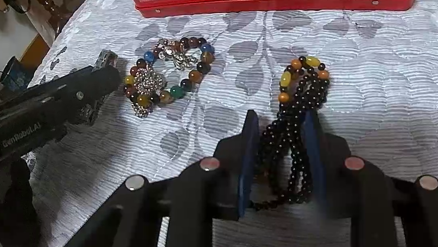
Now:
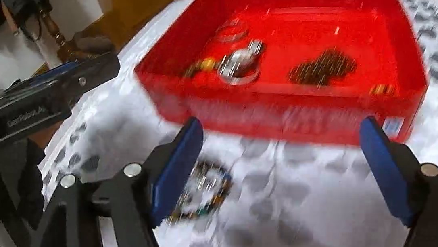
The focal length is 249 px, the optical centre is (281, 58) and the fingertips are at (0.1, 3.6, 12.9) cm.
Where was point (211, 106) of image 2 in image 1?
out of view
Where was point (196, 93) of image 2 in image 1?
out of view
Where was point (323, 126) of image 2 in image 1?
out of view
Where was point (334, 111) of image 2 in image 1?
out of view
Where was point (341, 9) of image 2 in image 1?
out of view
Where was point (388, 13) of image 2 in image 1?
out of view
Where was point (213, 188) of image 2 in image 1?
[192, 65]
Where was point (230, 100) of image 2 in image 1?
out of view
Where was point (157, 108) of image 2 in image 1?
[135, 0]
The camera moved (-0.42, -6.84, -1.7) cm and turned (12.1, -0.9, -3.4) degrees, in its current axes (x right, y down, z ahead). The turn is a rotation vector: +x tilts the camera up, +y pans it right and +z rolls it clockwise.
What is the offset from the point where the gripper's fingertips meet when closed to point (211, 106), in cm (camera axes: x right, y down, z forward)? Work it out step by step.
Same point in image 1: out of view, so can't triangulate
Depth by eye: about 18.9 cm
Right of the camera: about -5.5 cm
Down from the camera: about 3.8 cm
Offset = (right, down, depth) - fingertips = (-5.5, 3.8, 18.9) - (0.1, 3.6, 12.9) = (-5.6, 0.2, 6.0) cm
Between the fingers? no
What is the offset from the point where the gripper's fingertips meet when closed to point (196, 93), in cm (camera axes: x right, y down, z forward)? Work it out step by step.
Same point in image 1: out of view, so can't triangulate
Depth by eye: about 18.3 cm
Right of the camera: about -6.6 cm
Down from the camera: about 2.8 cm
Offset = (right, down, depth) - fingertips = (-6.6, 2.8, 18.3) - (0.1, 3.6, 12.9) = (-6.7, -0.8, 5.4) cm
Between the fingers? no
